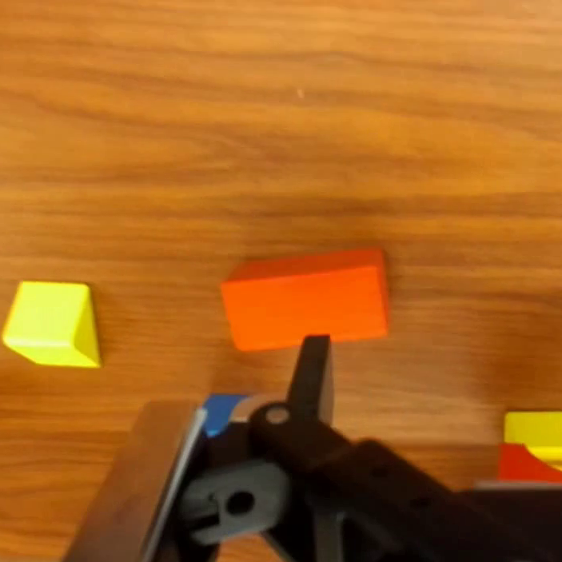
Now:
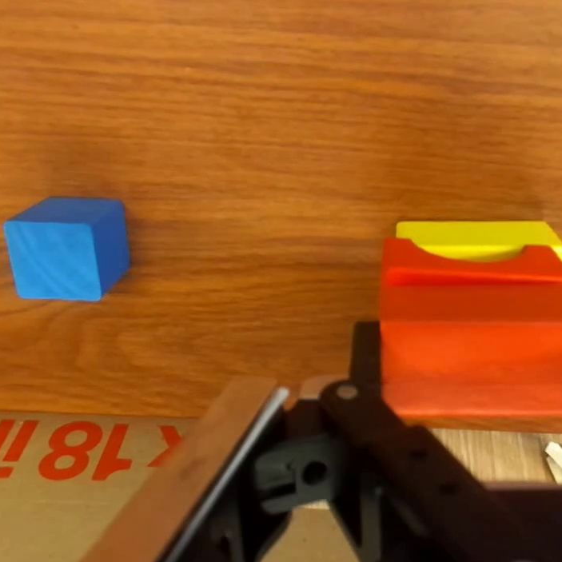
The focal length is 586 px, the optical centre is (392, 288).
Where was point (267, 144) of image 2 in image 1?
[393, 351]
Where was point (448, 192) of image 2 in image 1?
[550, 386]
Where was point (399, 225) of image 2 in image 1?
[508, 416]
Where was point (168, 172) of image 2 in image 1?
hidden
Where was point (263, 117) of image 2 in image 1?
[390, 330]
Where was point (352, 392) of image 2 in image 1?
on the gripper
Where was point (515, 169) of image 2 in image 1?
out of view
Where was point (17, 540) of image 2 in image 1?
out of view
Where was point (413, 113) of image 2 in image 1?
[519, 324]
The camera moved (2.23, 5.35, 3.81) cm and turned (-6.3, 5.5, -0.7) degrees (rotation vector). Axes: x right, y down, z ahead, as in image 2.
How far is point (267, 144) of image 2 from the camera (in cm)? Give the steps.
Same point in image 1: (393, 351)
Lens distortion: small
Corrected for the turn = (393, 351) rotated by (6.3, -5.5, 0.7) degrees = (336, 286)
Shift in y = 286 - 144 = 142 px
Pixels from centre = 286 - 288 = -2 px
Depth = (focal length * move down - pixels from centre * move ahead) / shift = (586 * 5.35 - (-2) * 3.81) / 142 = (3135.1 - (-7.62)) / 142 = 3142.72 / 142 = 22.1 cm
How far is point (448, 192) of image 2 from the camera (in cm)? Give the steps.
Same point in image 1: (550, 386)
Lens distortion: small
Corrected for the turn = (550, 386) rotated by (6.3, -5.5, 0.7) degrees = (489, 321)
Shift in y = 321 - 192 = 129 px
Pixels from centre = 321 - 288 = 33 px
Depth = (focal length * move down - pixels from centre * move ahead) / shift = (586 * 5.35 - 33 * 3.81) / 129 = (3135.1 - 125.73) / 129 = 3009.37 / 129 = 23.3 cm
